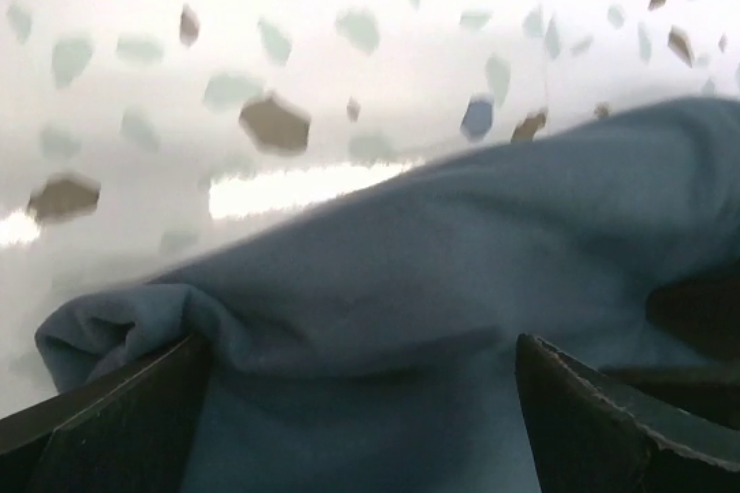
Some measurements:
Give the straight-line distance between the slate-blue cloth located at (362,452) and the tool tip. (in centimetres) I'd put it at 3.8 cm.
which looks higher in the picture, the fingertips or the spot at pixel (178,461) The fingertips are higher in the picture.
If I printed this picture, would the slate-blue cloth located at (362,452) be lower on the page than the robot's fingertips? Yes.
